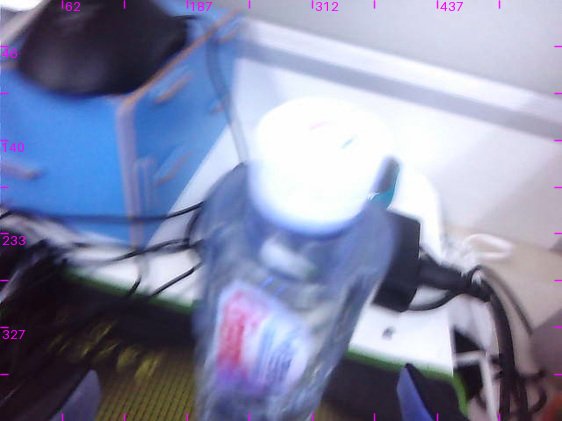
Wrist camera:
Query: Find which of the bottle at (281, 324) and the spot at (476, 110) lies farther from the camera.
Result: My answer is the spot at (476, 110).
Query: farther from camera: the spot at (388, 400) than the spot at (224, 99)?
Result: No
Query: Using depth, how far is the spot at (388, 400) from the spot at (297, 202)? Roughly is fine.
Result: I'd say 7 in.
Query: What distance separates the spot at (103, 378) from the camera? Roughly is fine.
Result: It's roughly 9 in from the lens.
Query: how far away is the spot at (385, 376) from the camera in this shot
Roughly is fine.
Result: Approximately 10 in.
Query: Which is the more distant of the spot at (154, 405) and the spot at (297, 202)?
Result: The spot at (154, 405) is farther.
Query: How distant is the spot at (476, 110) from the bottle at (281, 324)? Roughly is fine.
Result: It comes to 14 in.
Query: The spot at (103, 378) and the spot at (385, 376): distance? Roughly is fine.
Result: The distance is about 7 in.
